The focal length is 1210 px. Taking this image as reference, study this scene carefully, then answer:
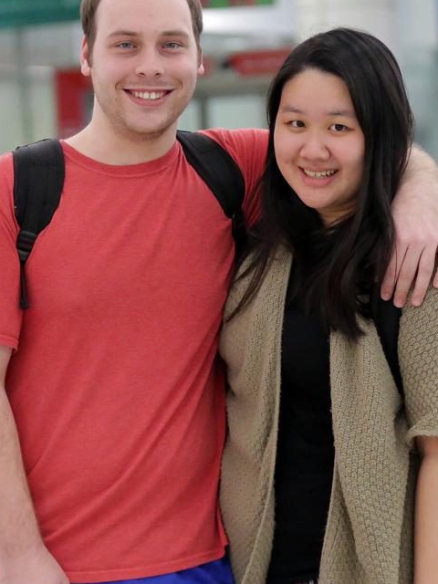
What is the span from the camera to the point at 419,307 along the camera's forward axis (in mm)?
2311

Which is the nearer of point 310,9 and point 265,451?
point 265,451

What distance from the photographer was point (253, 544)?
2.53 m

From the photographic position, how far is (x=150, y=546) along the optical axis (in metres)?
2.47

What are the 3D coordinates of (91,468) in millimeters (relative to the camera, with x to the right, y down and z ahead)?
(-259, 359, 2452)

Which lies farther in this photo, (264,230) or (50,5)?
(50,5)

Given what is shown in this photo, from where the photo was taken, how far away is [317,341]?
243 centimetres

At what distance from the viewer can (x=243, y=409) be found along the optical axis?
2.55 meters

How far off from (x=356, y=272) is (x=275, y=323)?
20cm

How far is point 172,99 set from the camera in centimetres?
254

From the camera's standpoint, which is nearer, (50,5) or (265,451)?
(265,451)

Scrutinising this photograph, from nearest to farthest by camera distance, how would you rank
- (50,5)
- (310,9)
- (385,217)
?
(385,217), (50,5), (310,9)

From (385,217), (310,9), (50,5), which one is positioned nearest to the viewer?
(385,217)

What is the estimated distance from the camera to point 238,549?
2.57 m

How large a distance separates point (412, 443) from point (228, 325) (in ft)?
1.53

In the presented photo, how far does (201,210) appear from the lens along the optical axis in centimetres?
260

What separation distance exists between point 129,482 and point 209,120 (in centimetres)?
977

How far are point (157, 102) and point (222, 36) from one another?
8.79 metres

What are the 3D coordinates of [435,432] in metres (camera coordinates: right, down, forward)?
(0.40, 0.26, 2.24)

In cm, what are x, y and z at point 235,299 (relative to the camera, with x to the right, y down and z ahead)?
(4, 2, 256)

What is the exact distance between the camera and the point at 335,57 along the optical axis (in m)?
2.38

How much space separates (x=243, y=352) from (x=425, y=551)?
0.55 m

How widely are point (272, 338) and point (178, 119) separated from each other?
1.75 feet
